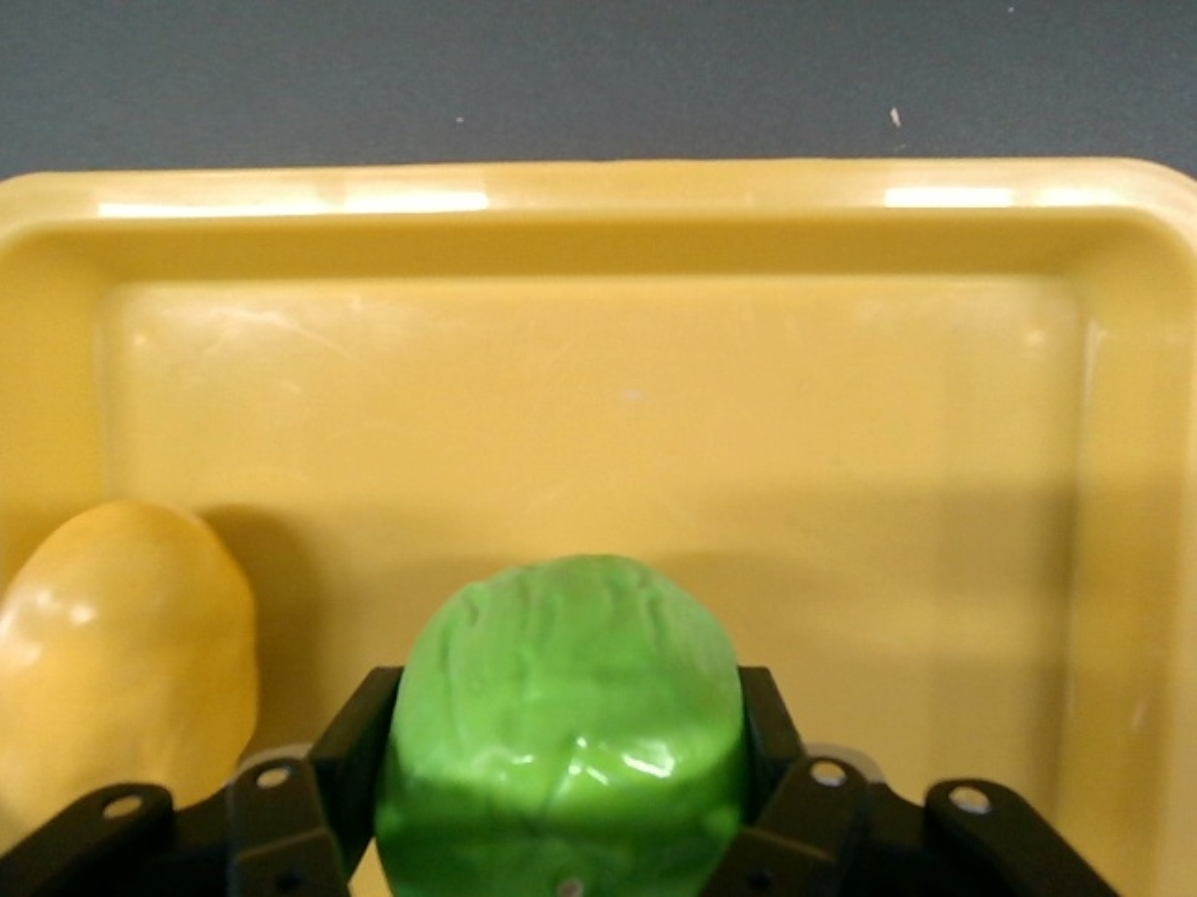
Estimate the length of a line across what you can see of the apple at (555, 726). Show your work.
Physical span ~ 6.5 cm
Edge pixels: (391, 726), (758, 726)
Span in the image = 758 - 391 = 367 px
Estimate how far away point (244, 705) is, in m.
0.19
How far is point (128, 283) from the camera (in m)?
0.21
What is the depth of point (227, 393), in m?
0.21
